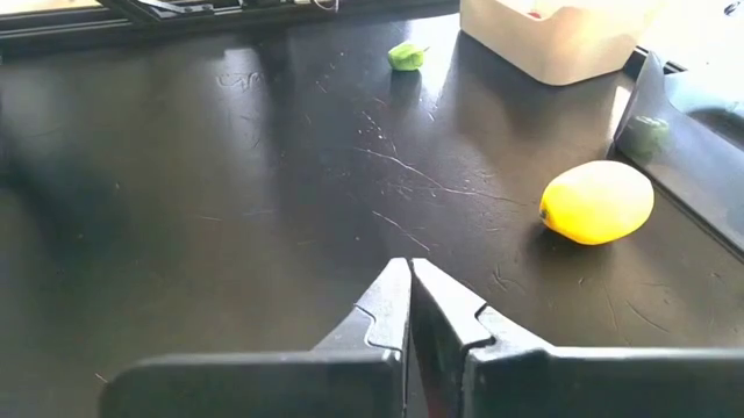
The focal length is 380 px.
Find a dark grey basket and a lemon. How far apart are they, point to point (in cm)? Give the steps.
Dark grey basket: pixel (686, 128), depth ≈ 26.3 cm
Lemon: pixel (596, 200), depth ≈ 22.9 cm
Difference in the image plane ≈ 9.8 cm
Depth difference = 26.3 - 22.9 = 3.4 cm
Straight-line distance = sqrt(difference in the image plane^2 + depth difference^2) = sqrt(9.8^2 + 3.4^2) = 10.4 cm
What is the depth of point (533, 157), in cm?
31.6
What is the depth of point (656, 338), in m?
0.213
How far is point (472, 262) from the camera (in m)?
0.244
